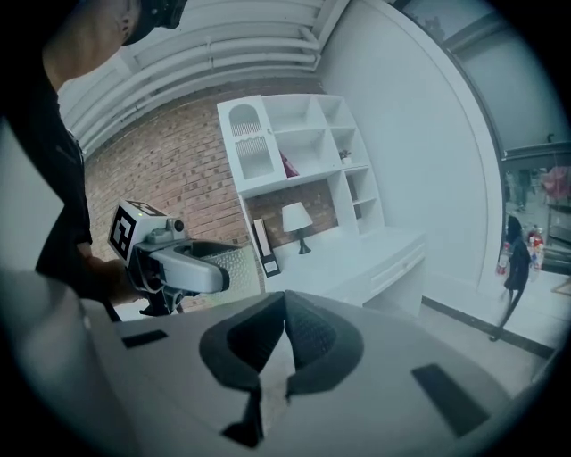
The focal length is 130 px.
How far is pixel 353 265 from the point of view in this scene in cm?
58.6

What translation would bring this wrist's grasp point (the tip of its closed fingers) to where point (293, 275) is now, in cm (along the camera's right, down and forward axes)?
(4.8, 20.2, 57.2)

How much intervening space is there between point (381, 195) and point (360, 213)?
254mm

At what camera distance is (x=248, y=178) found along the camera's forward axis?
72.3 centimetres

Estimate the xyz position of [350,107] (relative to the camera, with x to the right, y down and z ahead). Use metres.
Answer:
(0.600, -1.115, 0.947)

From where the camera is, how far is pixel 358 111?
35.19 inches

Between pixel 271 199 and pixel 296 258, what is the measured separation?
1.644ft

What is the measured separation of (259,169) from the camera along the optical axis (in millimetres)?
730

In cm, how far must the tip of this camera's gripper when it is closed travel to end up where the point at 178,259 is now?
10.1

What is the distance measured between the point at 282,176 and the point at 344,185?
1.481 ft

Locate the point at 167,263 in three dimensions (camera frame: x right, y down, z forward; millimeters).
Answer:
(-118, 37, 106)

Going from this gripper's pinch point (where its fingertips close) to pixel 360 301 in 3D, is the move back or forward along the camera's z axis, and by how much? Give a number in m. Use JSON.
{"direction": "forward", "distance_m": 0.412}

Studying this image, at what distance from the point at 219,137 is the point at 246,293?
1.246 meters

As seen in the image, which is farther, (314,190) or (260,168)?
(314,190)

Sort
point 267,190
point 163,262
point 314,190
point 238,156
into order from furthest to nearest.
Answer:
point 314,190 → point 267,190 → point 238,156 → point 163,262

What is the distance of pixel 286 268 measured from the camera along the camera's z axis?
2.593 ft

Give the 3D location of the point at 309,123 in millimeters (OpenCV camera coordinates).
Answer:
(192, -858, 956)

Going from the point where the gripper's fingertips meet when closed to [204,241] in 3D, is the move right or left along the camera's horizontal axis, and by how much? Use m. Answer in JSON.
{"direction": "left", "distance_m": 0.125}

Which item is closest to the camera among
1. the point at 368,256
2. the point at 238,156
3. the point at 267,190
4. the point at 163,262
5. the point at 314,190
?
the point at 163,262

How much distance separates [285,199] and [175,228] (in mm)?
963

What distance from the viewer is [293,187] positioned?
1100 millimetres

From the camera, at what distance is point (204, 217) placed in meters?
0.950

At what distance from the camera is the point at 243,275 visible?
0.151m

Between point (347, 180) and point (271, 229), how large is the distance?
0.840 metres

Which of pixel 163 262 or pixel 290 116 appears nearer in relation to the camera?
pixel 163 262

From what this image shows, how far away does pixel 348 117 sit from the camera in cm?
86.7
